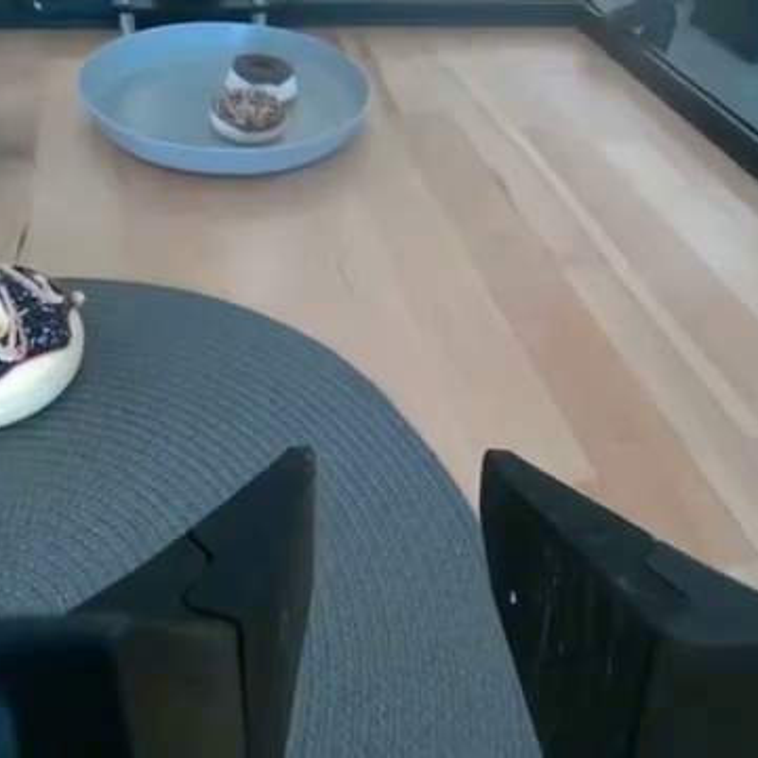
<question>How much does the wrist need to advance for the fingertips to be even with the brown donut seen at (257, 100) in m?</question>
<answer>0.373</answer>
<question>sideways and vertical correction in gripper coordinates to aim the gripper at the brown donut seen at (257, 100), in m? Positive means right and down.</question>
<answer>(-0.064, -0.071)</answer>
